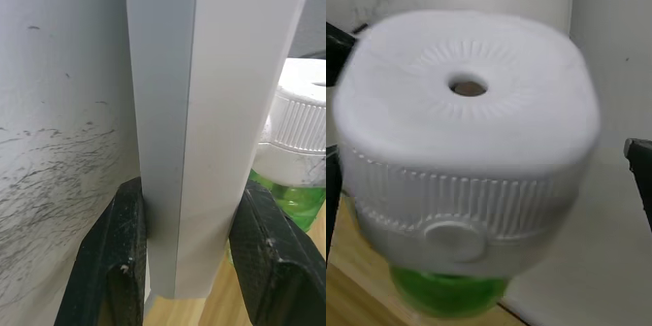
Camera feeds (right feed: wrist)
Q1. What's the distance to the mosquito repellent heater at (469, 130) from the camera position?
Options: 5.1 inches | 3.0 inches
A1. 3.0 inches

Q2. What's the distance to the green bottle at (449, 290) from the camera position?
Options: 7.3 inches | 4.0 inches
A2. 4.0 inches

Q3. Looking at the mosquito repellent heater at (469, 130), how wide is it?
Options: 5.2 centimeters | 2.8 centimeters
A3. 5.2 centimeters

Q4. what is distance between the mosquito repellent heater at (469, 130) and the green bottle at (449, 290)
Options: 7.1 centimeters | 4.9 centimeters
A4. 4.9 centimeters

